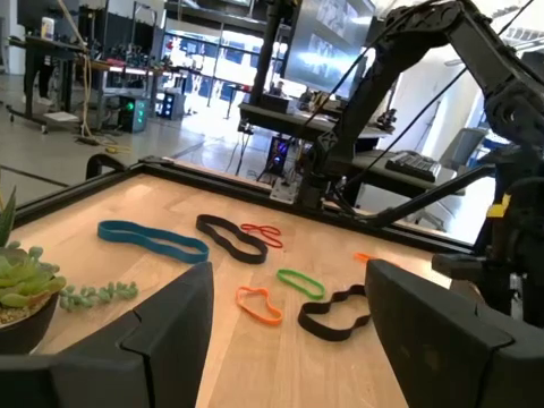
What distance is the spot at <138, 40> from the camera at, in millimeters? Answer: Looks like 4624 mm.
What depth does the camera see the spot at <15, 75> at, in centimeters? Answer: Approximately 476.8 cm.
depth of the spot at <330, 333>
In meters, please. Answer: Looks like 0.395 m.
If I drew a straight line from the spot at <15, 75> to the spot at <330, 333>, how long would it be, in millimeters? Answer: It comes to 5932 mm.
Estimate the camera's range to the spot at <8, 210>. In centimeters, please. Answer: Depth: 27.3 cm.
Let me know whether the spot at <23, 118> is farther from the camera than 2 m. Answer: Yes.
